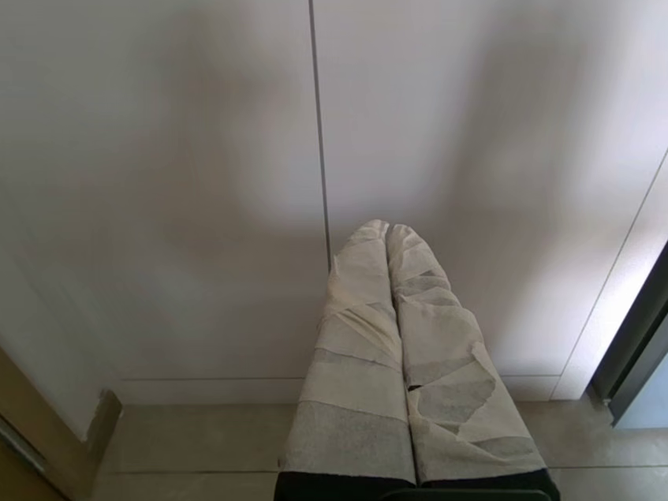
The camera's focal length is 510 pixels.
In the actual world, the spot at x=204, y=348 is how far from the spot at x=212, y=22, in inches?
23.9

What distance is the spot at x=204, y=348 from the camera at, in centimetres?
97.7

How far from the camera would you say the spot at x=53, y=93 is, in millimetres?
615

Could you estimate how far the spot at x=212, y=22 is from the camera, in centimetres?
56.3

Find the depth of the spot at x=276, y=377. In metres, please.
1.050

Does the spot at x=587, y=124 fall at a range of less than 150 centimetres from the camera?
yes

